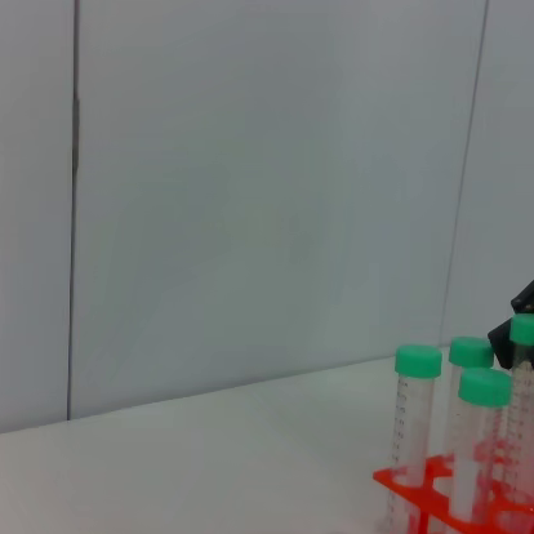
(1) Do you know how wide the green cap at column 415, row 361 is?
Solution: 0.02 m.
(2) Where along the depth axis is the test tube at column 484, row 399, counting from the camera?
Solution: 0.33 m.
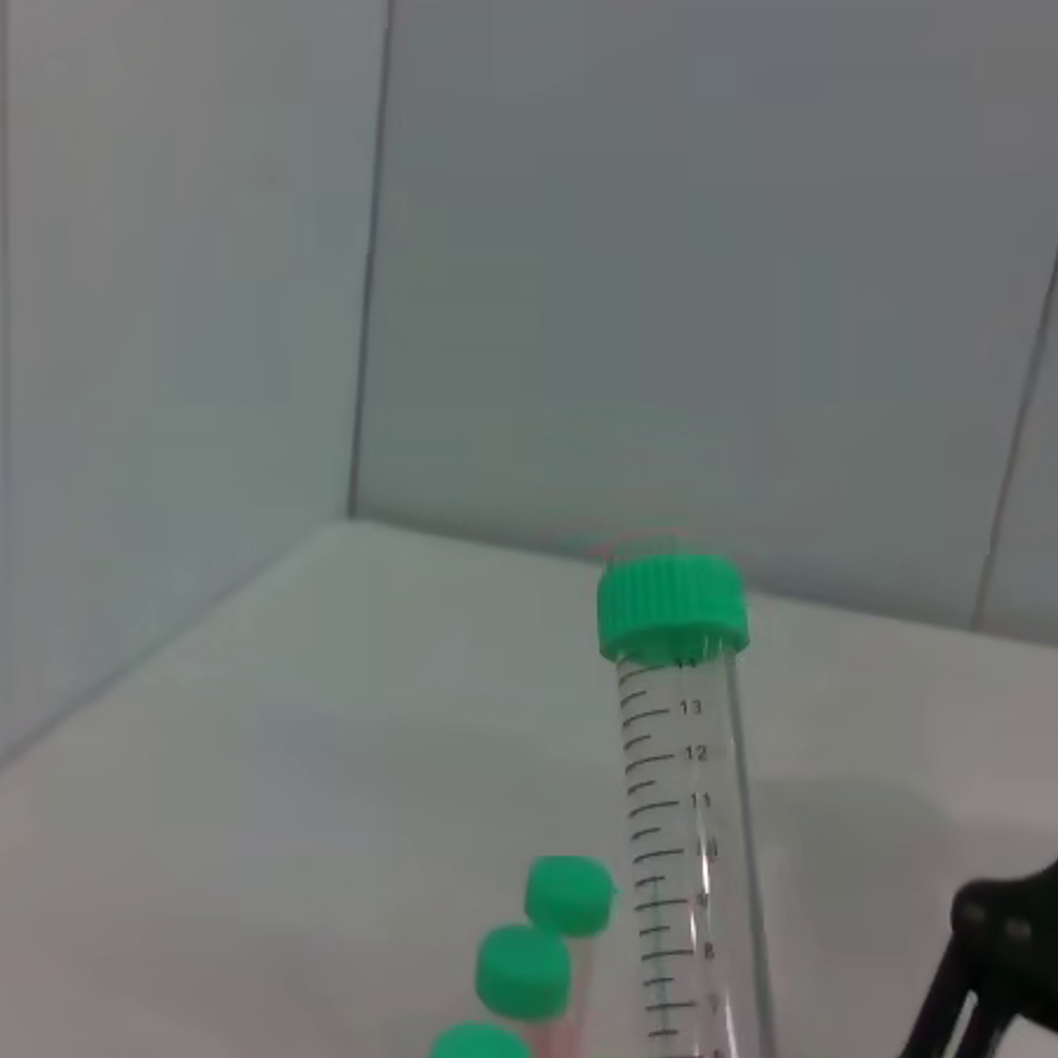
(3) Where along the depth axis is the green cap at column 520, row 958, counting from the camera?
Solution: 0.31 m.
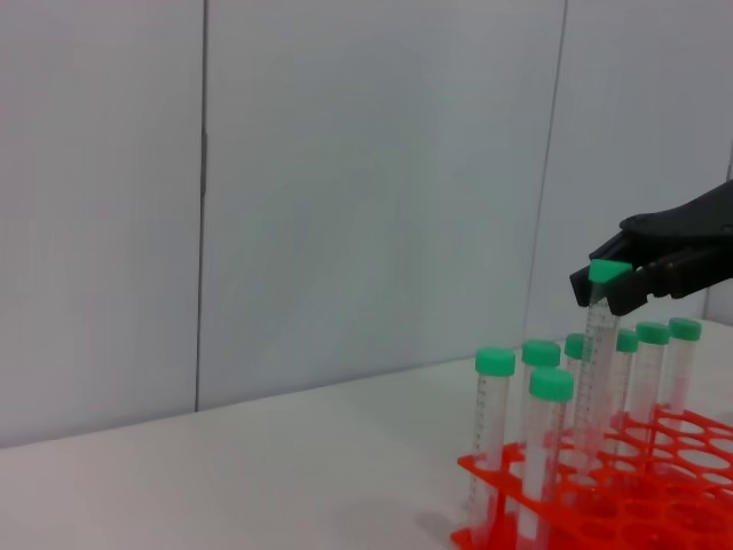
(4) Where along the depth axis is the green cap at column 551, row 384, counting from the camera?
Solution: 0.34 m.
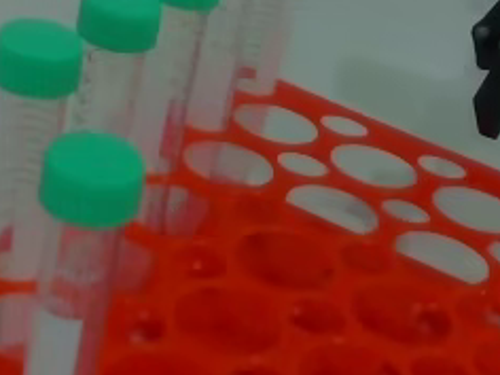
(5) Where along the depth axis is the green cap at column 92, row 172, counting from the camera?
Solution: 0.26 m.
